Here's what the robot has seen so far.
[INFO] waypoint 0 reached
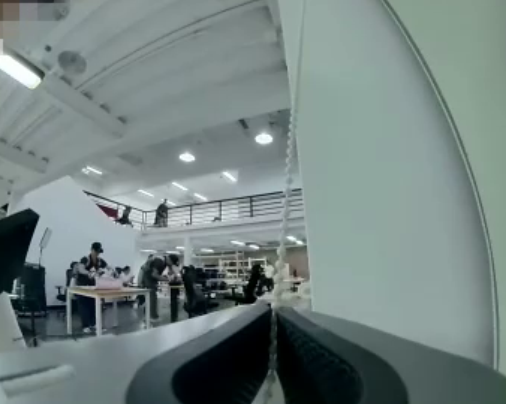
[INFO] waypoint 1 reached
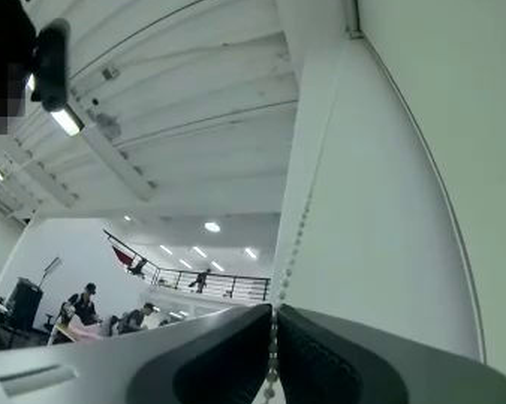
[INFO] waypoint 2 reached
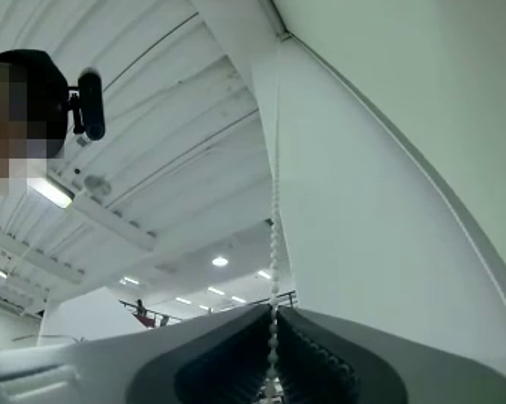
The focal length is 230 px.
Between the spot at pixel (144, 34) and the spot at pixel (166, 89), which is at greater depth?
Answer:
spot at pixel (166, 89)
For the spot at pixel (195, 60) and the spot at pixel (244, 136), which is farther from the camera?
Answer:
spot at pixel (244, 136)
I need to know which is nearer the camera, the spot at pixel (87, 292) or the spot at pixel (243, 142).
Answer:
spot at pixel (243, 142)
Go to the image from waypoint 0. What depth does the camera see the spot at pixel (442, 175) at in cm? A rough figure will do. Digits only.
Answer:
20
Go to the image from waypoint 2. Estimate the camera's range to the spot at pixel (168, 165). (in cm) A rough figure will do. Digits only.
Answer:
173
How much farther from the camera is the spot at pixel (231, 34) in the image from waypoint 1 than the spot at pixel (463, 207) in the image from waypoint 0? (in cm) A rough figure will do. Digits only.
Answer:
85
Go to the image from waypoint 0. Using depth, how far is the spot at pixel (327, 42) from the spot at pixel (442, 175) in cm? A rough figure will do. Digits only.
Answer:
27
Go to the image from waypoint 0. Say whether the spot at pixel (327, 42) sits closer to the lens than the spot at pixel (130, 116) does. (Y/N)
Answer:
Y
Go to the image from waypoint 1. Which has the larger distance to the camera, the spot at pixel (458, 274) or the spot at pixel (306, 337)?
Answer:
spot at pixel (458, 274)
